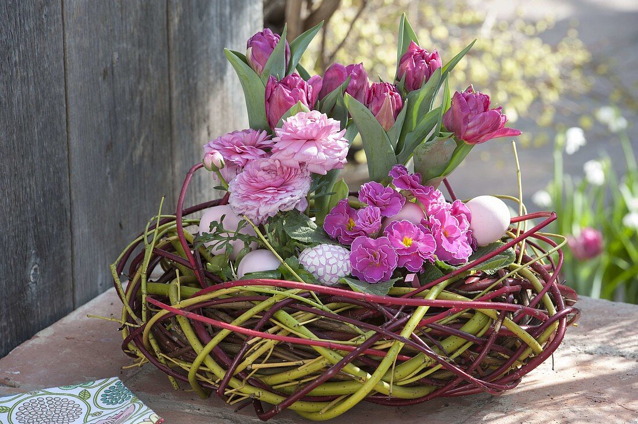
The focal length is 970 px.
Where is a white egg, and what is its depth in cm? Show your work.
Pixel: (227, 225)
Edge pixels: (206, 210), (251, 248)
Size in pixels = √((251 - 206)² + (248 - 210)²) = 59 px
Actual size ≈ 5.6 cm
Depth = focal length · actual size / size in pixels = 970 · 5.6 / 59 = 92.1 cm
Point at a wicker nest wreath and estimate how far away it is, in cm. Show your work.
Pixel: (338, 324)
Edge pixels: (124, 321), (574, 321)
Size in pixels = 574 - 124 = 450 px
Actual size ≈ 38.6 cm
Depth = focal length · actual size / size in pixels = 970 · 38.6 / 450 = 83.2 cm
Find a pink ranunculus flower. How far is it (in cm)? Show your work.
Pixel: (268, 189)
Edge pixels: (228, 197), (311, 179)
Size in pixels = √((311 - 228)² + (197 - 179)²) = 85 px
Actual size ≈ 7.3 cm
Depth = focal length · actual size / size in pixels = 970 · 7.3 / 85 = 83.3 cm
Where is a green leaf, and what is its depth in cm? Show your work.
Pixel: (372, 139)
Edge pixels: (346, 93), (387, 177)
Size in pixels = √((387 - 346)² + (177 - 93)²) = 93 px
Actual size ≈ 8.5 cm
Depth = focal length · actual size / size in pixels = 970 · 8.5 / 93 = 88.7 cm
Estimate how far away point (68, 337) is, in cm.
106.7
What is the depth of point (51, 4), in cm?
103.7
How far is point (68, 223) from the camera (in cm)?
110.1
